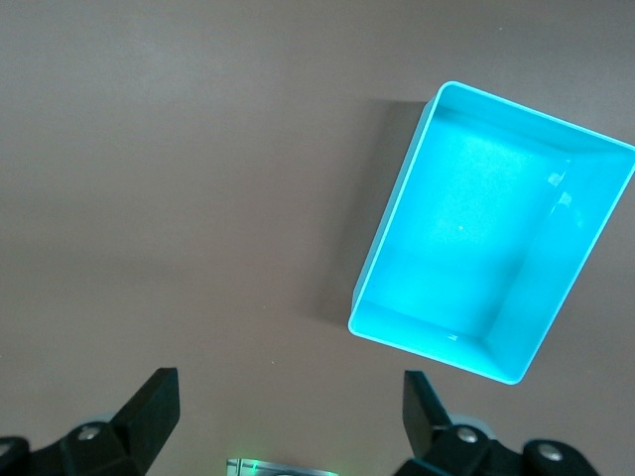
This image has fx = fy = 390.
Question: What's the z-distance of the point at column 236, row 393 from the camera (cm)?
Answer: Approx. 63.7cm

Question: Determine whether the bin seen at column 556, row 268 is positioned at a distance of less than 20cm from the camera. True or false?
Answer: False

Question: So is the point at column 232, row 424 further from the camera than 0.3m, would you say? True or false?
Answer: True

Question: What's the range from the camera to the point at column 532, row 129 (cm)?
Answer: Approx. 47.8cm

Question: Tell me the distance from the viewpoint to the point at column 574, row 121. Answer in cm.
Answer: Approx. 51.6cm

